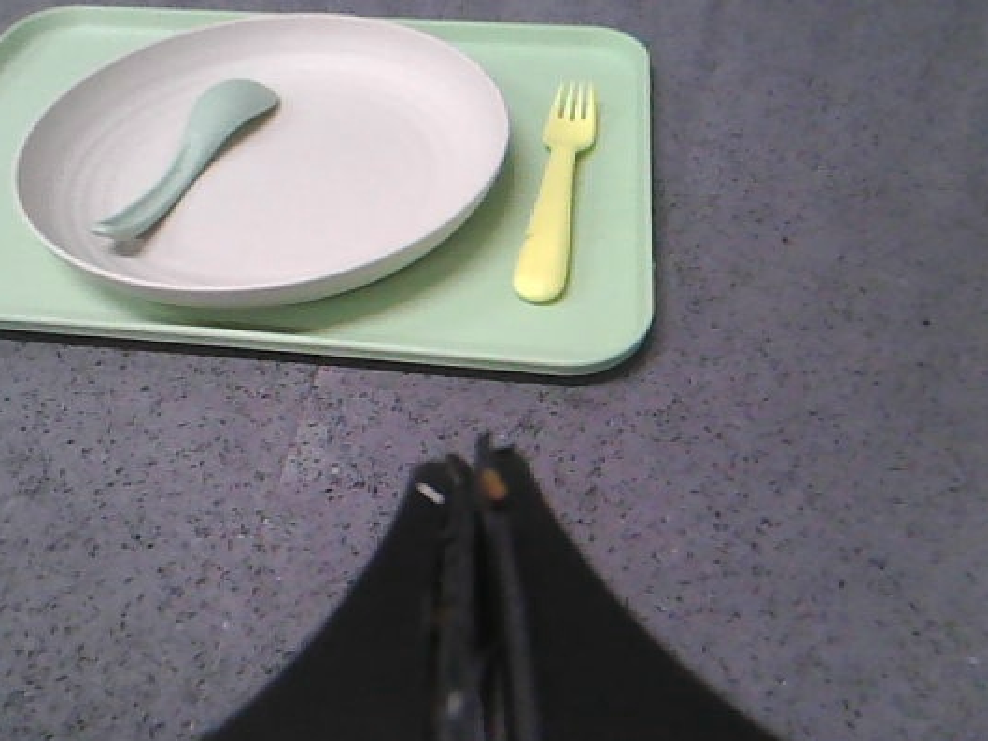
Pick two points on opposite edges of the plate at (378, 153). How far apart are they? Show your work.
True size ≈ 22.2 cm
Edge pixels: (15, 177), (507, 144)
Size in pixels = √((507 − 15)² + (177 − 144)²) = 493 px
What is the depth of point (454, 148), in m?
0.468
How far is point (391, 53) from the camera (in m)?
0.507
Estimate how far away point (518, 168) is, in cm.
45.6
